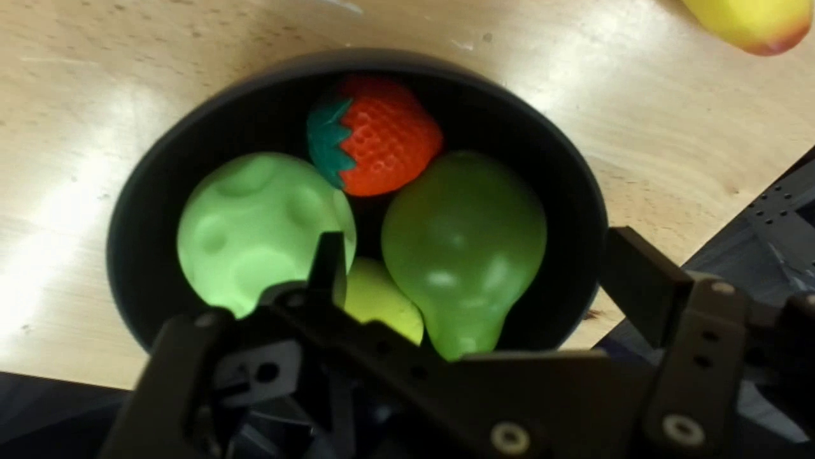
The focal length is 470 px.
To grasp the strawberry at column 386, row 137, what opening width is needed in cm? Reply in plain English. Width-wise, the strawberry at column 386, row 137 comes in at 4.0 cm.
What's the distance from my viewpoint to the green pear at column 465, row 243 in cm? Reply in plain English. The camera is separated from the green pear at column 465, row 243 by 16.3 cm.
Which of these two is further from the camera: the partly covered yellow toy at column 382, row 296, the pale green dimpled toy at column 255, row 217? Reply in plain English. Checking the partly covered yellow toy at column 382, row 296 against the pale green dimpled toy at column 255, row 217, the farther from the camera turns out to be the partly covered yellow toy.
